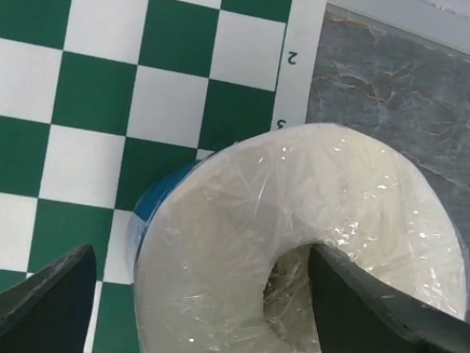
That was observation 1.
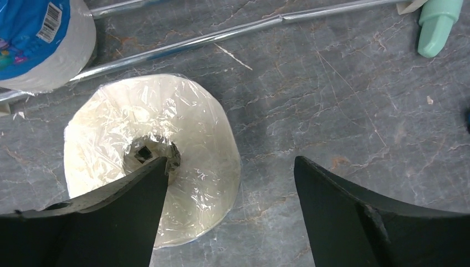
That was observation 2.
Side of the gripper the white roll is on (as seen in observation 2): left
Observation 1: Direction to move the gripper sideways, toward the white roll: right.
